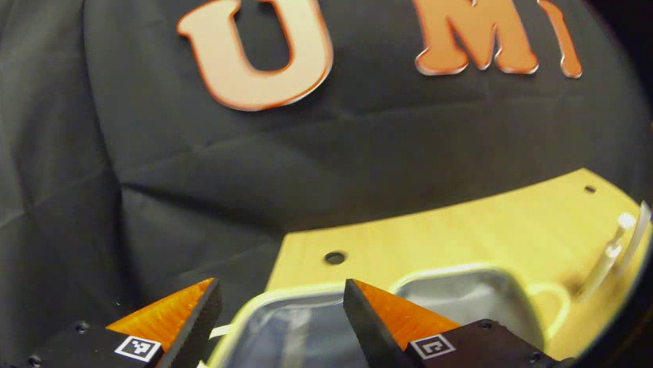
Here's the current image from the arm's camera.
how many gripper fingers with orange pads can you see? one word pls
Two

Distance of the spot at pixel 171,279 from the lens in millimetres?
615 millimetres.

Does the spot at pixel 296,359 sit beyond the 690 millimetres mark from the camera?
No.

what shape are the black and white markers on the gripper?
They're square, seen at a slight angle.

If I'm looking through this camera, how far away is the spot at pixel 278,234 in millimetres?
Close to 754 millimetres.

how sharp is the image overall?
It's fairly soft, with noticeable blur on the table and the things on it.

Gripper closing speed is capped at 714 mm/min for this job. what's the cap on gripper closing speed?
714 mm/min

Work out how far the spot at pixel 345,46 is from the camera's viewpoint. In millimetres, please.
Approximately 445 millimetres.

